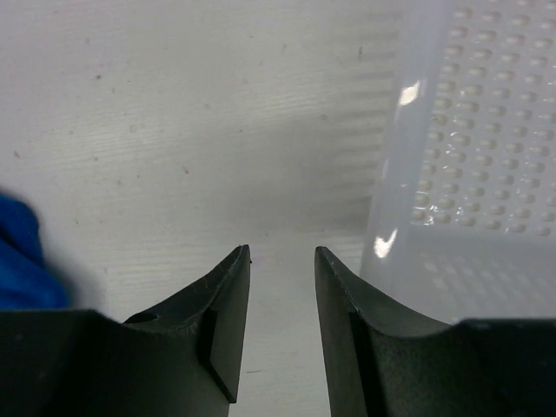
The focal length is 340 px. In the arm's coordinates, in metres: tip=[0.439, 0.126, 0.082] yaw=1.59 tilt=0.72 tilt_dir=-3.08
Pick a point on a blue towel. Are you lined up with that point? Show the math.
Blue towel: at (28, 287)
Spot straight below the gripper: (287, 224)
Error right in the picture ≈ -0.160 m
Error up in the picture ≈ -0.036 m
Picture right, in the arm's axes = (cos(yaw), sin(yaw)) = (cos(1.59), sin(1.59)) = (-0.019, 1.000)
Picture up, in the arm's axes = (-sin(yaw), cos(yaw)) = (-1.000, -0.019)
Move = error right × picture right + error up × picture up = -0.160 × (-0.019, 1.000) + (-0.036) × (-1.000, -0.019) = (0.039, -0.159) m
New position = tip + move = (0.439, 0.126) + (0.039, -0.159) = (0.478, -0.033) m
Distance to move = √(0.039² + (-0.159)²) = 0.164 m
Lined up (within 0.02 m)? 0.164 ≥ 0.02, so no
